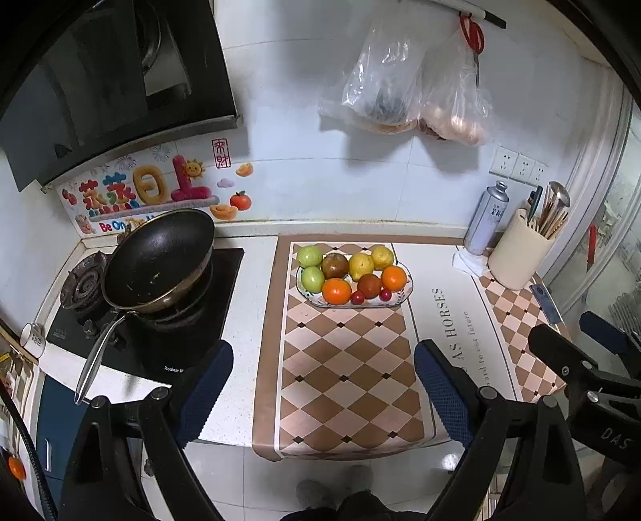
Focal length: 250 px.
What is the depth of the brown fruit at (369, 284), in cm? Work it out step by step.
Physical size ~ 5.4 cm
Edge pixels: (361, 276), (378, 294)
Apparent size = sqrt((378 - 361)**2 + (294 - 276)**2) = 25 px
Depth = focal length * physical size / apparent size = 250 * 5.4 / 25 = 54.0 cm
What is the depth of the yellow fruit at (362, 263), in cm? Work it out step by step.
Physical size ~ 6.0 cm
Edge pixels: (349, 271), (372, 259)
Apparent size = sqrt((372 - 349)**2 + (271 - 259)**2) = 26 px
Depth = focal length * physical size / apparent size = 250 * 6.0 / 26 = 57.7 cm
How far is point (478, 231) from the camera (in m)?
0.63
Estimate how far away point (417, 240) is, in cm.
71.9
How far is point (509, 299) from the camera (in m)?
0.56
